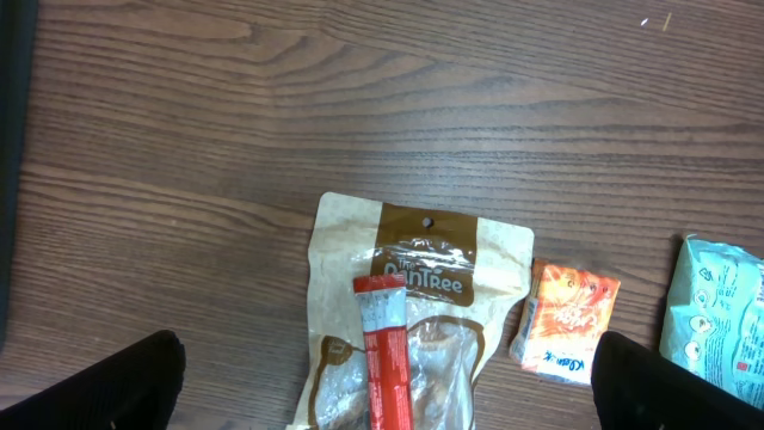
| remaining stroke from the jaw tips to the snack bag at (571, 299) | 0.136 m. |
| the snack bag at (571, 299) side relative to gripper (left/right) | Right. |
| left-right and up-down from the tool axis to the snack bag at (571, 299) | 0.125 m right, 0.090 m down. |
